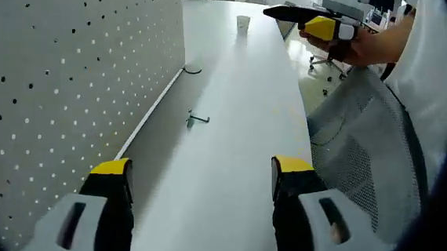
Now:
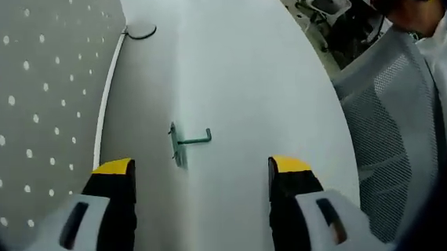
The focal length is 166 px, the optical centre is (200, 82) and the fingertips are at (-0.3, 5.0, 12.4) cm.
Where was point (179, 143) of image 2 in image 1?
[191, 116]
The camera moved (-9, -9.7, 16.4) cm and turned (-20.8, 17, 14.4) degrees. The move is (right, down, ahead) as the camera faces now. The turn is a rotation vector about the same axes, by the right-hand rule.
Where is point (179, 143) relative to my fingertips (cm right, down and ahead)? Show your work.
In image 1: (191, 116)
Lens distortion: small
With the camera's turn undone = (191, 116) rotated by (20.8, -17, -14.4) degrees = (141, 63)
Disparity in y = 63 − 143 = -80 px
Pixels from centre = 63 − 82 = -19 px
Depth = (focal length × move down − pixels from centre × move ahead) / disparity = (166 × (-9.7) − (-19) × 16.4) / (-80) = (-1610.2 − (-311.6)) / (-80) = -1298.6 / (-80) = 16.2 cm
Right of the camera ≈ -2.2 cm
Down from the camera ≈ 6.2 cm
From the fingertips = (right, down, depth) − fingertips = (-2.2, 6.2, 16.2) − (-0.3, 5.0, 12.4) = (-1.9, 1.2, 3.8) cm
Is that point where the fingertips would close? no
